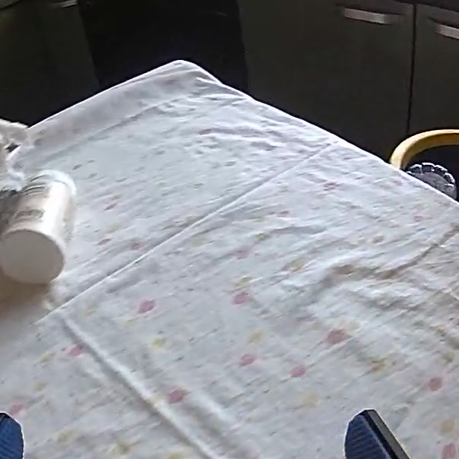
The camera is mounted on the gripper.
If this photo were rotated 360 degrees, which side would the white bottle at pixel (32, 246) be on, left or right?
left
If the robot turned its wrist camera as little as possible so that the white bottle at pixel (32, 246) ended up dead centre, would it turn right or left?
left
